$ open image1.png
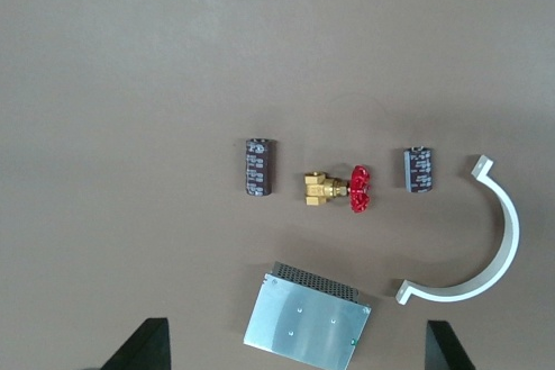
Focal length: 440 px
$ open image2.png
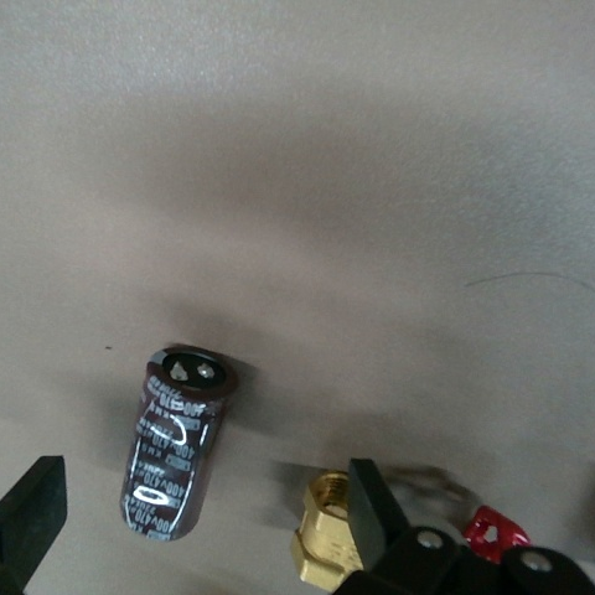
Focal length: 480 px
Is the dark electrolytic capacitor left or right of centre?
Left.
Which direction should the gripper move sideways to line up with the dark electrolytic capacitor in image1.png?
Right.
